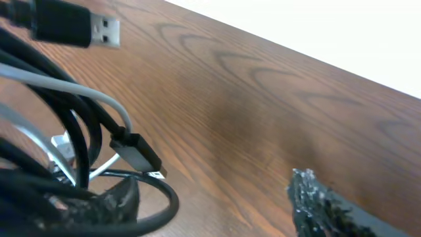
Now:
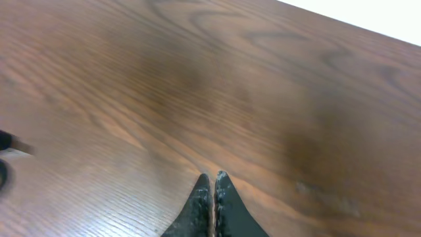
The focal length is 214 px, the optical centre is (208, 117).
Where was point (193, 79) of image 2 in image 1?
[245, 126]
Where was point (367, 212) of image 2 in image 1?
out of view
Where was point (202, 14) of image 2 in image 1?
[261, 71]
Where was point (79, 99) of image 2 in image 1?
[148, 127]
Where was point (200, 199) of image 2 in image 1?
on the gripper
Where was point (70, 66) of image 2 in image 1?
[145, 100]
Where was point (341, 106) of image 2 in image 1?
[397, 179]
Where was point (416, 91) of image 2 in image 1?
out of view
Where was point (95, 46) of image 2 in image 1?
[167, 86]
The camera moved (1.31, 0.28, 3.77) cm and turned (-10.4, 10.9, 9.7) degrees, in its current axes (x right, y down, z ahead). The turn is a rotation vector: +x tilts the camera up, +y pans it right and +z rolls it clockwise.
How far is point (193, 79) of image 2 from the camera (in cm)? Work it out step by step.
Match in image 1: (245, 126)
Lens distortion: small
With the camera's turn undone = (245, 126) rotated by (10.4, -10.9, -9.7) degrees = (202, 84)
Shift in x = 202 − 193 = 9 px, too small to triangulate
Estimated depth ≈ 33.7 cm
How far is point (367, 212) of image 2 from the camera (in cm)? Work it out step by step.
Match in image 1: out of view, so can't triangulate
Estimated depth ≈ 26.5 cm
